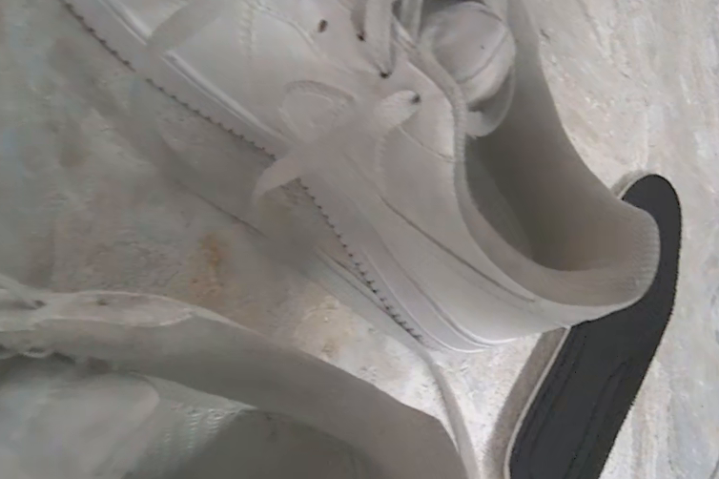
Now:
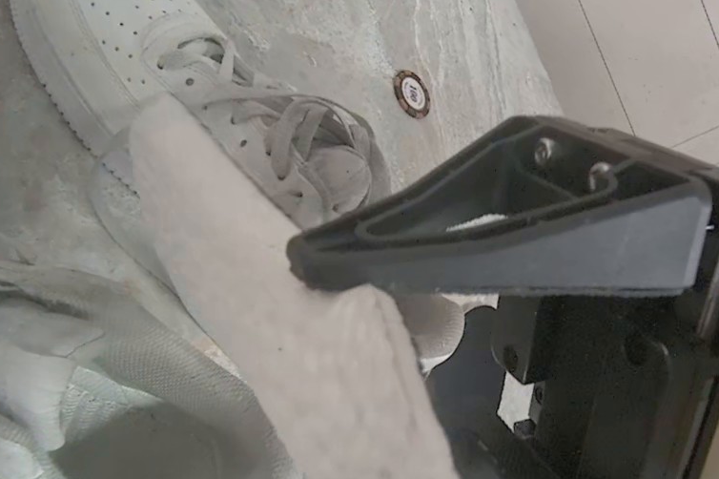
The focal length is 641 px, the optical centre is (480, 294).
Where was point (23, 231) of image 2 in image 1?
[67, 196]
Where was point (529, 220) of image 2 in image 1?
moved
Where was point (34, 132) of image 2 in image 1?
[54, 52]
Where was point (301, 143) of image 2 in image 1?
[407, 15]
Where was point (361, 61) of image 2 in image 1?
out of view
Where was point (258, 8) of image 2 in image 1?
out of view
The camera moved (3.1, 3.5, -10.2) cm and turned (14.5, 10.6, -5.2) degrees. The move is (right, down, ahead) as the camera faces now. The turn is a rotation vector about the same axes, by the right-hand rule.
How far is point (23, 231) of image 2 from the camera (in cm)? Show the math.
Match in image 1: (67, 196)
Lens distortion: small
Corrected for the turn = (67, 196) rotated by (-14.5, -10.6, 5.2) degrees = (-112, 309)
Parallax in x = -112 - 23 = -135 px
Pixels from centre = -112 - 480 = -592 px
Depth = (focal length * move right - pixels from centre * move ahead) / parallax = (641 * 3.1 - (-592) * (-10.2)) / (-135) = (1987.1 - 6038.4) / (-135) = -4051.3 / (-135) = 30.0 cm
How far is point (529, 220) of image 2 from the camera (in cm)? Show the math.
Match in image 1: it moved, so can't triangulate
Estimated depth ≈ 12.0 cm
